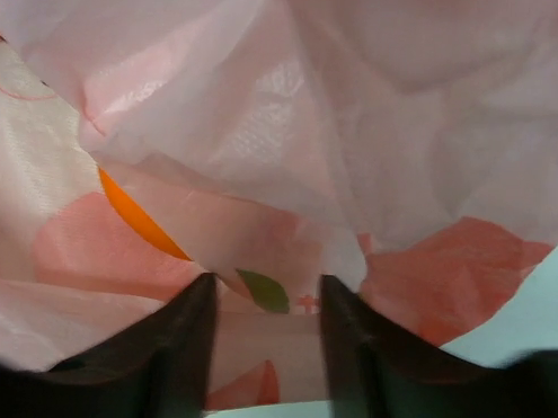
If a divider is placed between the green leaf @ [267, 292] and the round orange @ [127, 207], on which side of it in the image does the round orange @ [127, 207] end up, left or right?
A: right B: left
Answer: B
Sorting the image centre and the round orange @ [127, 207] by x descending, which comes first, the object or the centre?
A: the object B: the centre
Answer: B
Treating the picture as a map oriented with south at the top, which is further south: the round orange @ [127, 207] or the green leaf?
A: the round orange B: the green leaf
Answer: A
